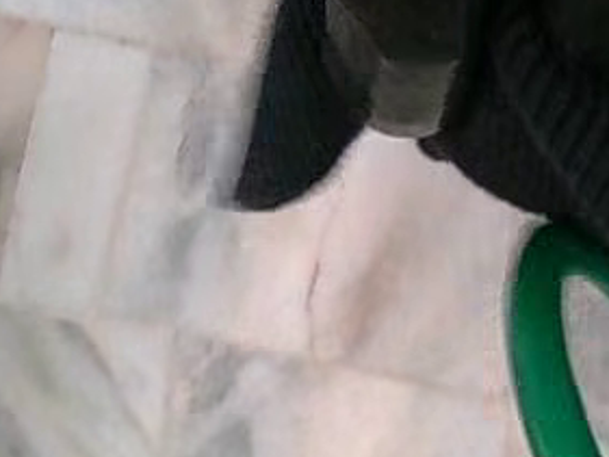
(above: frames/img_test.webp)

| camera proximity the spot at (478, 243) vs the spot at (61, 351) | spot at (478, 243) |
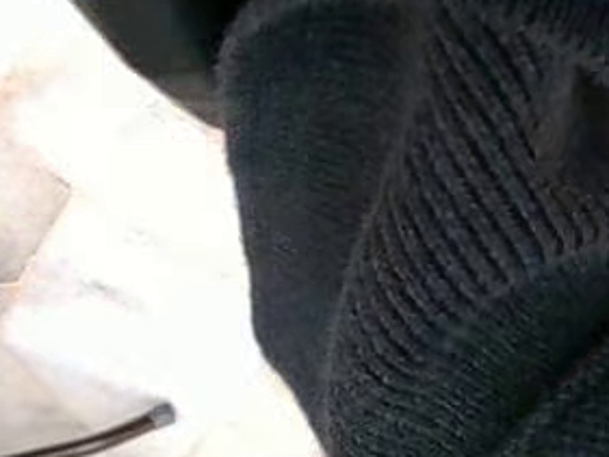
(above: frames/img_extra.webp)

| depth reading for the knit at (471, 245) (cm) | 7.1 |
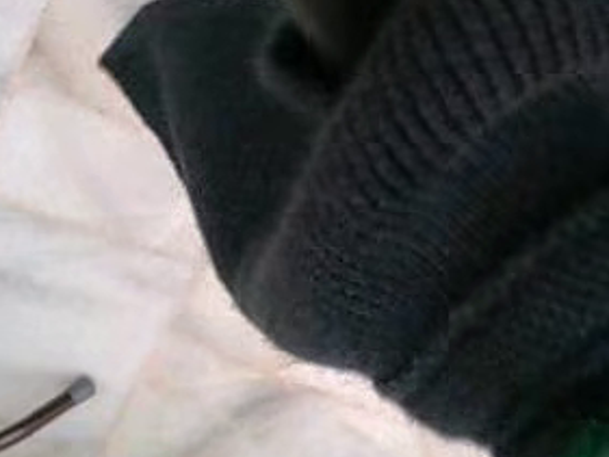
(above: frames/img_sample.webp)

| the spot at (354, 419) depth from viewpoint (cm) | 108.2 |
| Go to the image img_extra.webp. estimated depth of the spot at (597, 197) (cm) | 7.0 |
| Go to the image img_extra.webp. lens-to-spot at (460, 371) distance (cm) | 7.4 |
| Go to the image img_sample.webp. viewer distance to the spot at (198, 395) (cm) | 106.4 |
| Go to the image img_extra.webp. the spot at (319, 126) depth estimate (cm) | 7.9 |
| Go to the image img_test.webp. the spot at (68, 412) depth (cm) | 94.3 |
